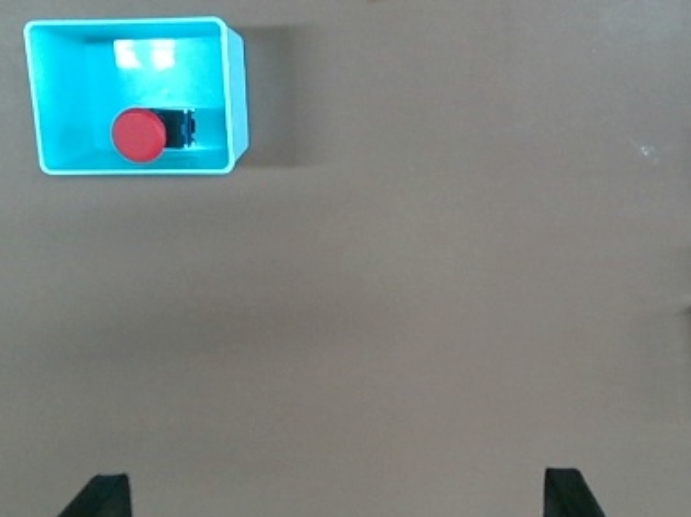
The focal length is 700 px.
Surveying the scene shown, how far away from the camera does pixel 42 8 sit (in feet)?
1.823

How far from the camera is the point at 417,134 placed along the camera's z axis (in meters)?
0.547

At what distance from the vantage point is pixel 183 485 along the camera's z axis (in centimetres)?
65.6

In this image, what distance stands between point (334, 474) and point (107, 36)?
16.31 inches

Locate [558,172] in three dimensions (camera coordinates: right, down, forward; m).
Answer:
(0.169, -0.069, 0.542)

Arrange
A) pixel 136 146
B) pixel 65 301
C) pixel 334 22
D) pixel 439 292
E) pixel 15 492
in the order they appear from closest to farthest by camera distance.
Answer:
pixel 136 146
pixel 334 22
pixel 439 292
pixel 65 301
pixel 15 492

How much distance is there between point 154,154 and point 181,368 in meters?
0.211

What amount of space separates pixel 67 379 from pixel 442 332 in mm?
336

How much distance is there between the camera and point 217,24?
48.3 cm

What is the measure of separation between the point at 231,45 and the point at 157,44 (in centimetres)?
8.2

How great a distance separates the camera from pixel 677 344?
0.567 meters

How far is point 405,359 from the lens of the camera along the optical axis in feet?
1.963

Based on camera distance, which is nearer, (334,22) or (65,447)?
(334,22)

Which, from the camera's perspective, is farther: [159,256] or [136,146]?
[159,256]

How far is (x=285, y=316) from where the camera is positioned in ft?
1.969

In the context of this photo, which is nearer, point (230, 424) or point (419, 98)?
point (419, 98)

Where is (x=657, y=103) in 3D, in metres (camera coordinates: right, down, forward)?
(0.240, -0.120, 0.519)

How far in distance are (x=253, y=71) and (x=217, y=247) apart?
0.149 metres

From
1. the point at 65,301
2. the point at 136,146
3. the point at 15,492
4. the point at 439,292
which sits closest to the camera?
the point at 136,146

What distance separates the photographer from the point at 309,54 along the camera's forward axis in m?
0.541

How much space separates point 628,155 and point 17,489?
24.44 inches

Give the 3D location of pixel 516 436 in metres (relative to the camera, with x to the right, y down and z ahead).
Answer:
(0.149, 0.154, 0.605)

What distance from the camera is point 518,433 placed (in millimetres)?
604
